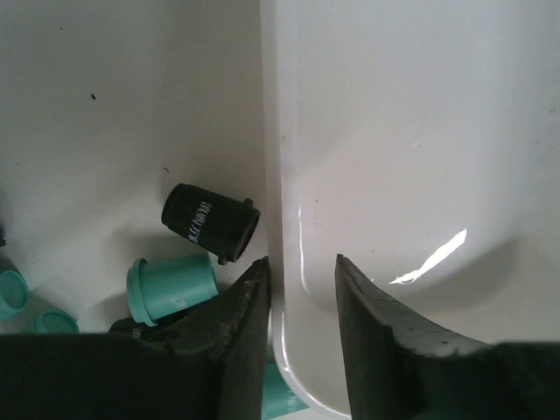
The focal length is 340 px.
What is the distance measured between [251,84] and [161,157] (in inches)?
2.31

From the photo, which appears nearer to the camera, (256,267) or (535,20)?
(256,267)

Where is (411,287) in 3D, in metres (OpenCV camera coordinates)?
(0.080, 0.046, 0.209)

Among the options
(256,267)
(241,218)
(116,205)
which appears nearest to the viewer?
(256,267)

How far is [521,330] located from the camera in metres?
0.198

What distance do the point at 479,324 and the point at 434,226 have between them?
0.226 feet

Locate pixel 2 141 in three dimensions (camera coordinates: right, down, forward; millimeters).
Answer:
(-140, -35, 171)

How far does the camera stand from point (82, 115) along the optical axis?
0.551ft

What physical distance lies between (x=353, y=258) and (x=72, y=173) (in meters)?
0.160

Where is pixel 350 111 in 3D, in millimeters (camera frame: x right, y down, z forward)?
(35, -51, 174)

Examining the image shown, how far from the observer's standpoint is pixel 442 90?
17.1cm

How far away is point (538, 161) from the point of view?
186mm

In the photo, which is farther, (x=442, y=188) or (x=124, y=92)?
(x=442, y=188)

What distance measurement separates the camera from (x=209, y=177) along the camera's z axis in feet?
0.584

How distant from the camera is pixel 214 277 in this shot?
183mm

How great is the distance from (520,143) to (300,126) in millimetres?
119

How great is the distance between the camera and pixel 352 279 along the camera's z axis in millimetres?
111

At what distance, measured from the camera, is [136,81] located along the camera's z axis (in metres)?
0.164

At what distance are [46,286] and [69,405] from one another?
199mm

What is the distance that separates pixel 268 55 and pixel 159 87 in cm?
5.5

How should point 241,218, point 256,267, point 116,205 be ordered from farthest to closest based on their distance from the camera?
point 116,205
point 241,218
point 256,267

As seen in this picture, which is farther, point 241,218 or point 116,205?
point 116,205

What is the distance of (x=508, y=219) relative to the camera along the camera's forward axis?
0.199 metres
